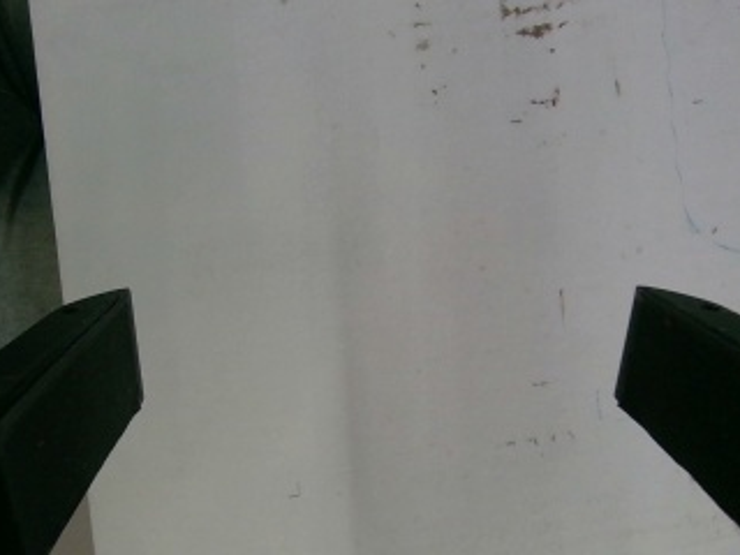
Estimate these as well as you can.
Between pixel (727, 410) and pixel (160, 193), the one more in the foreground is pixel (727, 410).
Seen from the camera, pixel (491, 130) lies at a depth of 0.24 meters.
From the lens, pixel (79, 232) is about 0.23 meters away.
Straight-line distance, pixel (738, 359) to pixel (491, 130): 0.19 meters.
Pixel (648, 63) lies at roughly 0.25 meters from the camera.
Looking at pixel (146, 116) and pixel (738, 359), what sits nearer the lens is pixel (738, 359).
